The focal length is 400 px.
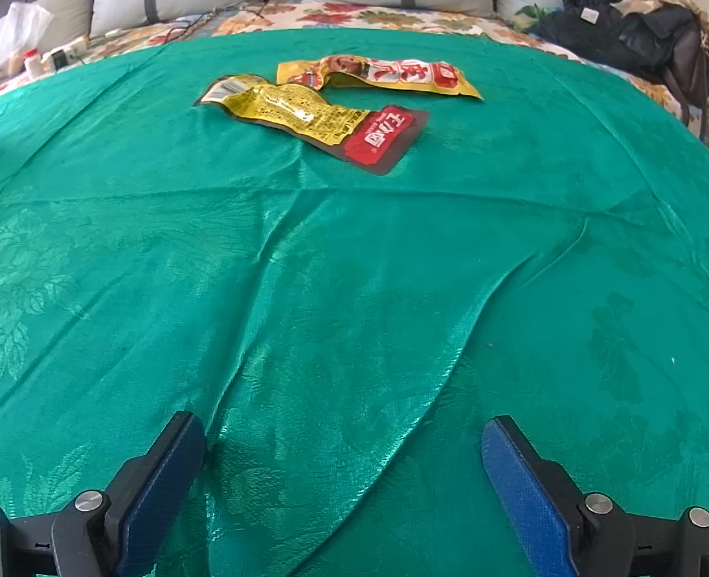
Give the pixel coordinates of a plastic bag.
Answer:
[18,35]

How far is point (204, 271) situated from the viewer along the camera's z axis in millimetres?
158

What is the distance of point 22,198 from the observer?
20.4cm

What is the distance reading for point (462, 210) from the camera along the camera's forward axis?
7.38 inches

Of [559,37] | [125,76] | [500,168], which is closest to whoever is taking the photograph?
[500,168]

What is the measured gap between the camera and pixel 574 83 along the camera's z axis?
367mm

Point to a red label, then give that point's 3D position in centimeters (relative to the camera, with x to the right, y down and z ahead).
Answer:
(384,74), at (2.4, -16.6, 27.8)

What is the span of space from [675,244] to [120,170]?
34.8cm

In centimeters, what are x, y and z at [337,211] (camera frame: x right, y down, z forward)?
(-0.8, -3.6, 18.4)

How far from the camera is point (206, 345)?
135mm

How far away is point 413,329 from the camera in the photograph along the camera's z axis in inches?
5.59

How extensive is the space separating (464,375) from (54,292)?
7.19 inches

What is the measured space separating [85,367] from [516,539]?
161mm

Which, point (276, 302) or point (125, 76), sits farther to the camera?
point (125, 76)

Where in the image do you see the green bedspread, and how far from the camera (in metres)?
[345, 285], 0.155 metres

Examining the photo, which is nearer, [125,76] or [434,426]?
[434,426]

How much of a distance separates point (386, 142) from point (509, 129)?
0.105 m

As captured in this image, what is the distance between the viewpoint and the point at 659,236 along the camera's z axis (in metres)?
0.188

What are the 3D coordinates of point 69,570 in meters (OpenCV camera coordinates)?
(-0.048, 0.047, 0.042)

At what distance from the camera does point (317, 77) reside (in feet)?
0.922
